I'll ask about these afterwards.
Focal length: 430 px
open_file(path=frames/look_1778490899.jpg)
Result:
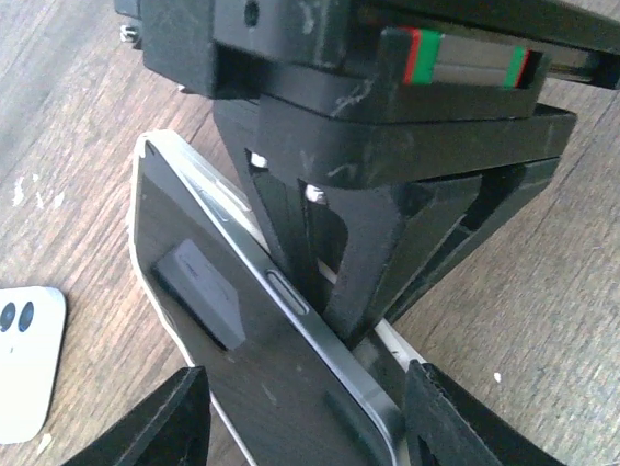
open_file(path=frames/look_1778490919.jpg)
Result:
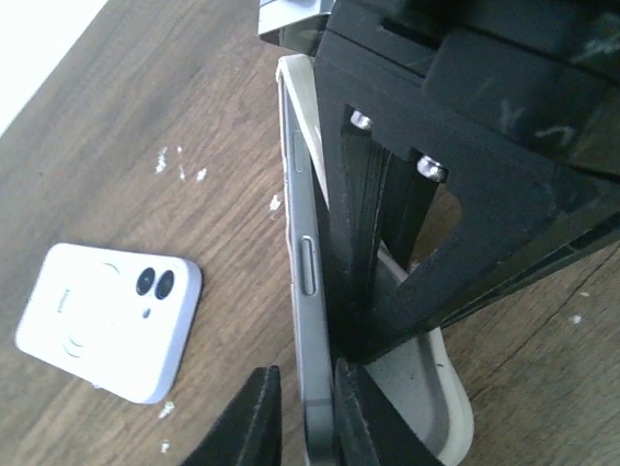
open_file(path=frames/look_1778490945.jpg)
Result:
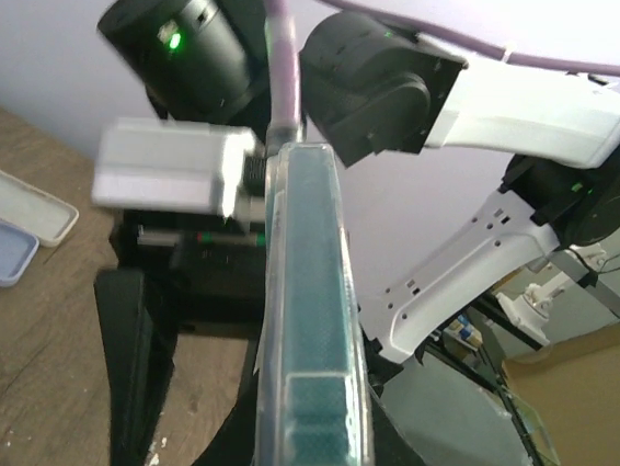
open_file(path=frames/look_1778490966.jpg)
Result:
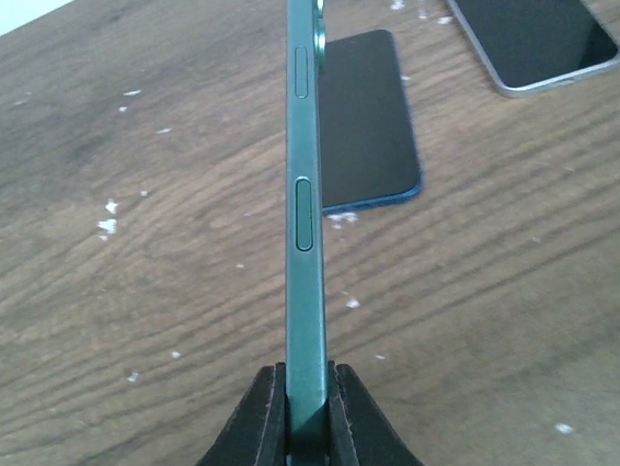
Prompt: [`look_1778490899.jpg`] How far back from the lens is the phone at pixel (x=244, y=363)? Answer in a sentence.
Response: The camera sees the phone at pixel (x=244, y=363) at a depth of 13.9 centimeters.

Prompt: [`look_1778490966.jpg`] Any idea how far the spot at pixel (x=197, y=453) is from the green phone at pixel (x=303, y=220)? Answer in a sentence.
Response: The green phone at pixel (x=303, y=220) lies at a distance from the spot at pixel (x=197, y=453) of about 16.1 centimeters.

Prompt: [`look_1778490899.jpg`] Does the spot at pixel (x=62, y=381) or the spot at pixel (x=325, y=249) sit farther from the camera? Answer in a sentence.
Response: Checking the spot at pixel (x=62, y=381) against the spot at pixel (x=325, y=249), the farther from the camera turns out to be the spot at pixel (x=62, y=381).

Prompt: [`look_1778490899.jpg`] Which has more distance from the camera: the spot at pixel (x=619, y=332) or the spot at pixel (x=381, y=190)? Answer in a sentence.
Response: Of the spot at pixel (x=381, y=190) and the spot at pixel (x=619, y=332), the one sitting further away is the spot at pixel (x=619, y=332).

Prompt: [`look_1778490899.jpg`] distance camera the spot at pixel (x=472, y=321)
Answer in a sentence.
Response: From the lens, the spot at pixel (x=472, y=321) is about 14.2 centimeters away.

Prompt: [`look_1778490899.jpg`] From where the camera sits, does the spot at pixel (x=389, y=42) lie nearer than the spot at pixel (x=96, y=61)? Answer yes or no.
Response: Yes

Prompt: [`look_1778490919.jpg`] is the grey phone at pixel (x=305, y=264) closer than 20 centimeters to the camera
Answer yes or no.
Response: Yes

